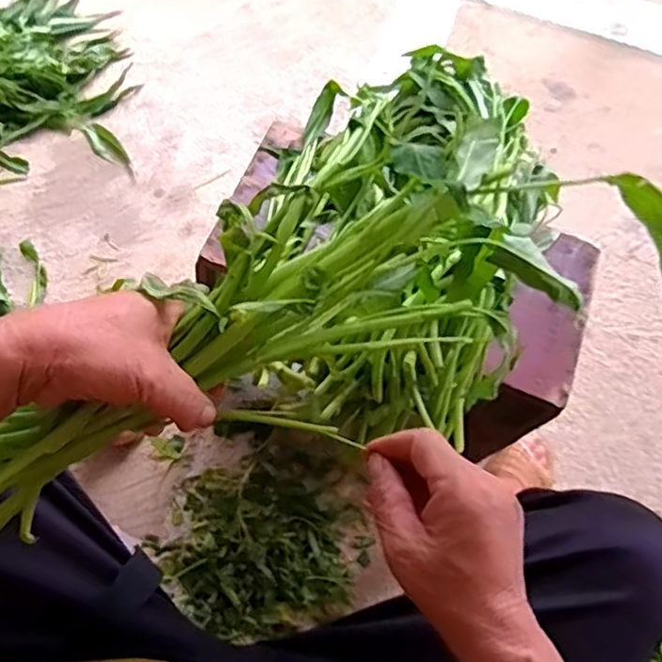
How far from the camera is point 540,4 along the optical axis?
53.16 inches

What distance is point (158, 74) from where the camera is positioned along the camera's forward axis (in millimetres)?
1122

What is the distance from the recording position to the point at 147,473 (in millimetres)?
837

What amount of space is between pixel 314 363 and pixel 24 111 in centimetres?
80.5

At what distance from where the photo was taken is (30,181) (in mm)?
989

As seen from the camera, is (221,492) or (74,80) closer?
(221,492)

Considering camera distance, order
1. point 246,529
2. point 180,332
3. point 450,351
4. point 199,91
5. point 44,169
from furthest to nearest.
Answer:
point 199,91 > point 44,169 > point 246,529 > point 450,351 > point 180,332

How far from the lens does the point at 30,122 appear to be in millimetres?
1024

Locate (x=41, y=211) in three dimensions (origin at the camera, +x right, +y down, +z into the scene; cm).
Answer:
(-48.2, -19.8, 97.7)

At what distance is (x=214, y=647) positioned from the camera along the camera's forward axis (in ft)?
1.427

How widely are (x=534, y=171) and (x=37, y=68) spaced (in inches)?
33.44

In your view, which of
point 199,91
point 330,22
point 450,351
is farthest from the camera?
point 330,22

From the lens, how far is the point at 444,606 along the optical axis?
0.299 metres

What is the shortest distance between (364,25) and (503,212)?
2.825 feet

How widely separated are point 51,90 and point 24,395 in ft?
3.146

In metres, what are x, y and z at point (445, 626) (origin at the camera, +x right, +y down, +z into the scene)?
(0.055, 0.145, 0.299)

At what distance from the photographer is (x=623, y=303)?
3.574 feet

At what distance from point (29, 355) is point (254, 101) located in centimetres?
97.3

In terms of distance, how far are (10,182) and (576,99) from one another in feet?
3.369

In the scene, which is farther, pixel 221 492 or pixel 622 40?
pixel 622 40

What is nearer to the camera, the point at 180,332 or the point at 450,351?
the point at 180,332

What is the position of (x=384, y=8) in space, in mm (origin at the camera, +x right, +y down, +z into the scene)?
(92, -621, 1282)

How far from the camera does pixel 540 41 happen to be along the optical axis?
1299 millimetres
